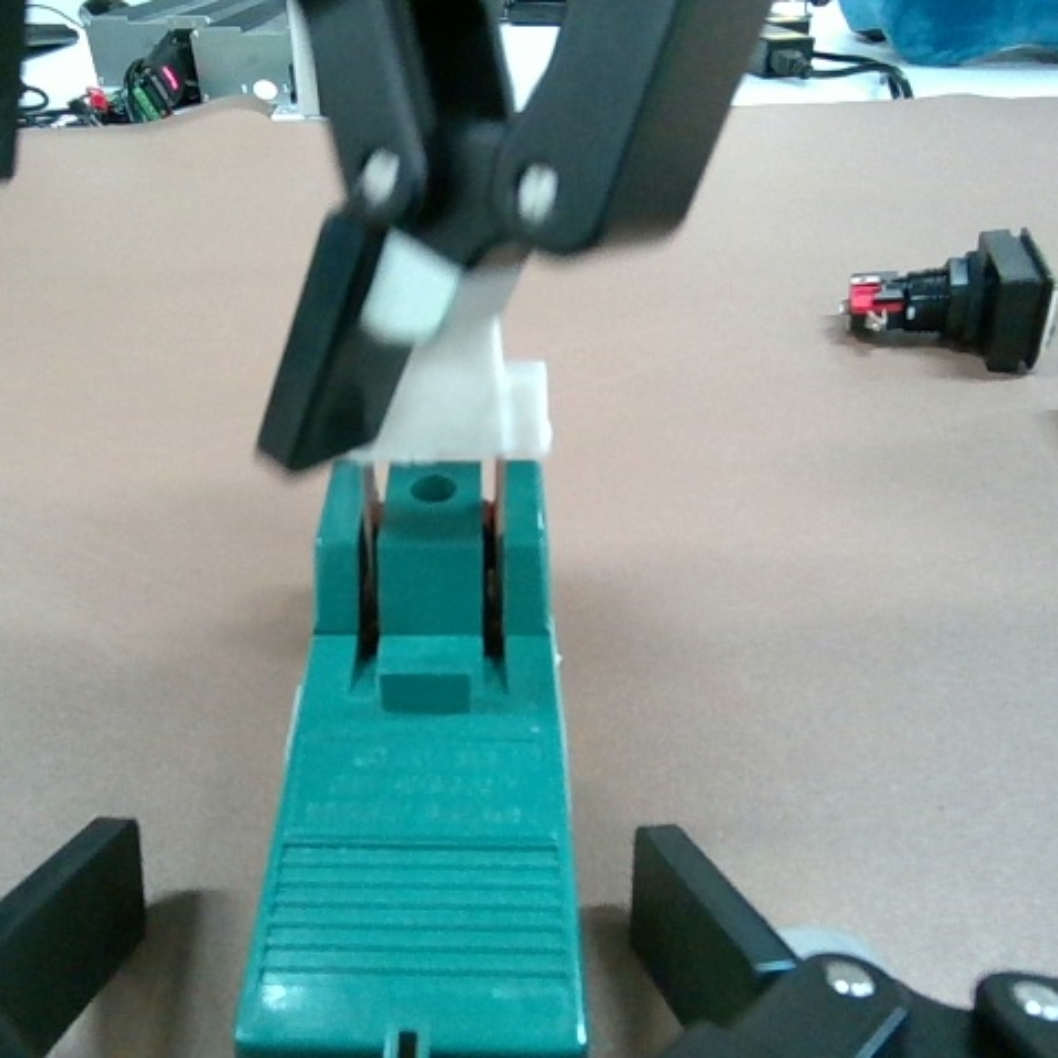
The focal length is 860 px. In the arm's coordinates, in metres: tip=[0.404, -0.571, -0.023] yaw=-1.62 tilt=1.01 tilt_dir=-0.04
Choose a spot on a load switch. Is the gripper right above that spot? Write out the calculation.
Load switch: at (422, 838)
Spot straight below the gripper: (394, 861)
Gap right in the image ≈ 0.007 m
Gap up in the image ≈ -0.024 m (measured parallel to the ground, though from here the point appears above the landing spot)
Image right, in the arm's axes = (cos(yaw), sin(yaw)) = (cos(-1.62), sin(-1.62)) = (-0.049, -0.999)
Image up, in the arm's axes = (-sin(yaw), cos(yaw)) = (0.999, -0.049)
Move = gap right × image right + gap up × image up = 0.007 × (-0.049, -0.999) + (-0.024) × (0.999, -0.049) = (-0.024, -0.006) m
New position = tip + move = (0.404, -0.571) + (-0.024, -0.006) = (0.380, -0.577) m
Length of the move = √((-0.024)² + (-0.006)²) = 0.025 m
Lined up (within 0.02 m)? 0.025 ≥ 0.02, so no
